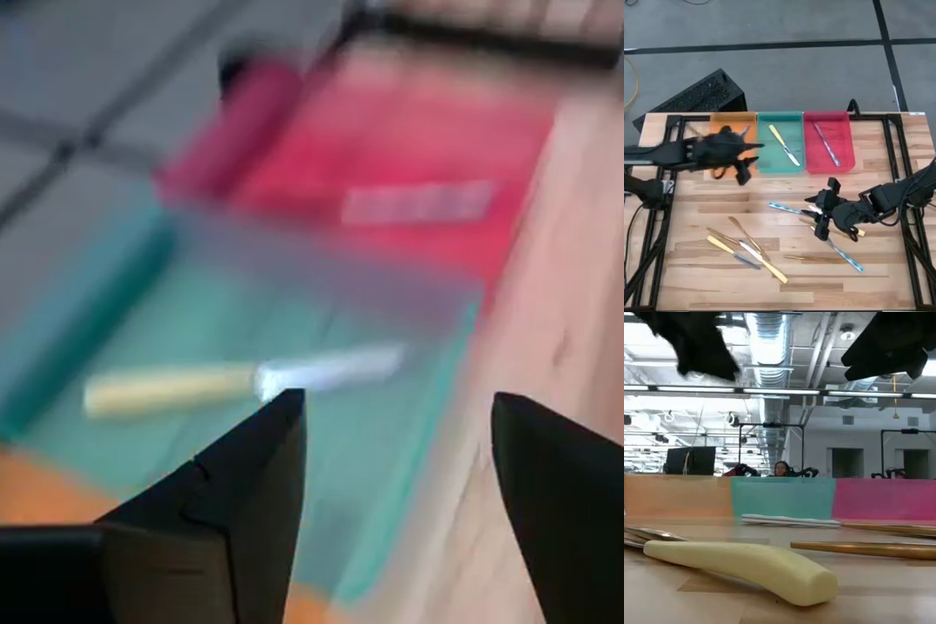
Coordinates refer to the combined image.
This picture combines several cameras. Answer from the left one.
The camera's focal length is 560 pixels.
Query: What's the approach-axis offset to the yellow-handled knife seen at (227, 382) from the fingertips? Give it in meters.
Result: Around 0.230 m to go.
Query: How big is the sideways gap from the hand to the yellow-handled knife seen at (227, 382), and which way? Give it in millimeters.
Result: 88 mm to the left to line up with the yellow-handled knife seen at (227, 382).
